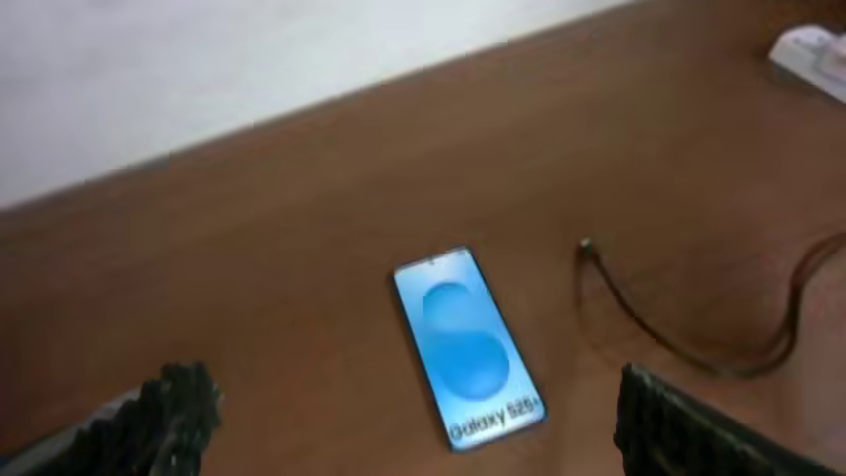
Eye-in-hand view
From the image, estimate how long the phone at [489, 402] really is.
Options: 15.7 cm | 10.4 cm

15.7 cm

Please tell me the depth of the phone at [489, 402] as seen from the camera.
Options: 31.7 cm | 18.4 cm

31.7 cm

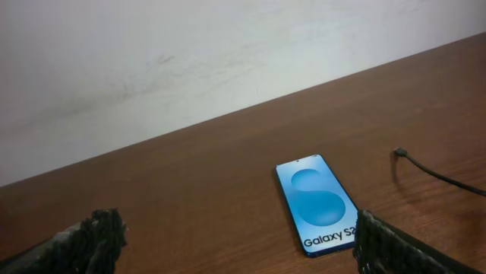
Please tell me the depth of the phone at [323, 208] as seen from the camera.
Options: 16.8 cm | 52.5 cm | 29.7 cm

29.7 cm

